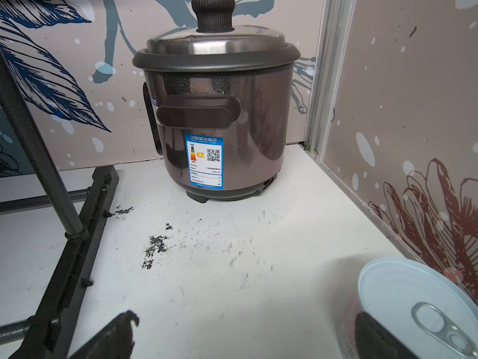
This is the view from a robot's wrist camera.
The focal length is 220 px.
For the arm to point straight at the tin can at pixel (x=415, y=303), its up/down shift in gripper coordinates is 4.0 centimetres down.
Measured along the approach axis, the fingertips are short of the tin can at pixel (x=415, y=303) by 4.4 centimetres.
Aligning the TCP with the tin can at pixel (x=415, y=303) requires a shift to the right.
